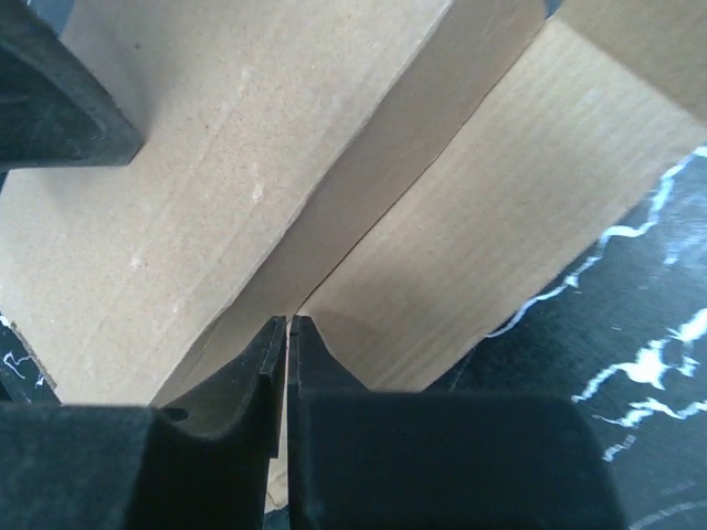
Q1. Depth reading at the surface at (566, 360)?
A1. ~14.0 cm

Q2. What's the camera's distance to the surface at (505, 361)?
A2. ~14.6 cm

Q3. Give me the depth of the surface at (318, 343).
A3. ~11.5 cm

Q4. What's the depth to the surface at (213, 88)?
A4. ~11.2 cm

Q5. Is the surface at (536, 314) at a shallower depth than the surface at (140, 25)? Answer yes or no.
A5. no

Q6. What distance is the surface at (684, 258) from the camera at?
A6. ~12.6 cm

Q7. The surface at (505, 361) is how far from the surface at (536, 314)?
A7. ~1.7 cm

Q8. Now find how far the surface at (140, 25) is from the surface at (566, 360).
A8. ~14.6 cm

